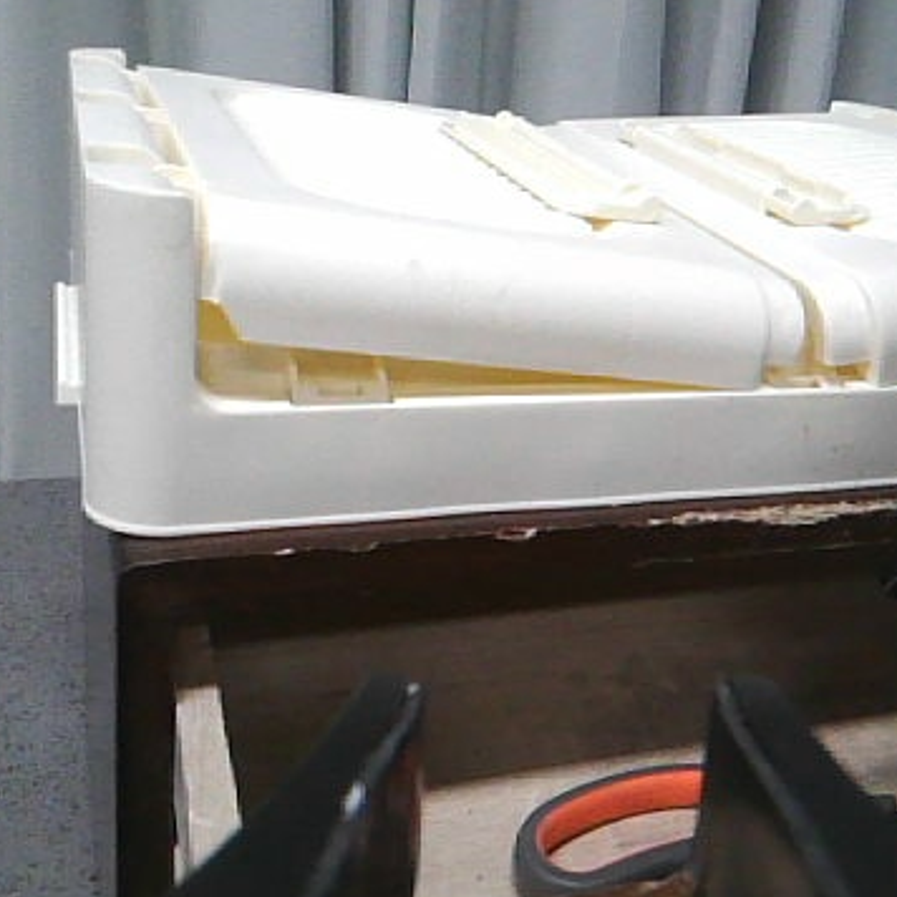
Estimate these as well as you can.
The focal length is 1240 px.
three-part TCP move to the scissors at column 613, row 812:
right: 1.3 centimetres, down: 12.9 centimetres, forward: 15.6 centimetres
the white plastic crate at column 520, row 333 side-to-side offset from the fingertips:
left: 0.9 centimetres
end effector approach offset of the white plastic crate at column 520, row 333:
16.3 centimetres
